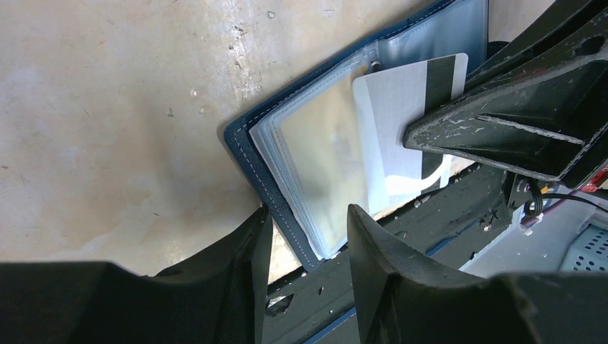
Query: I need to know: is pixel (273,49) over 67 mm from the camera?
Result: yep
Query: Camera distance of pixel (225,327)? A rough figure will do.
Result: 6 cm
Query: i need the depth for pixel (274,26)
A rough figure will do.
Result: 12 cm
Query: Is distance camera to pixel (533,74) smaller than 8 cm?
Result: nope
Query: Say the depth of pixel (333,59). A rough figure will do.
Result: 14 cm
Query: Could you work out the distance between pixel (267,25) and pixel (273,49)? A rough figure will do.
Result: 1 cm
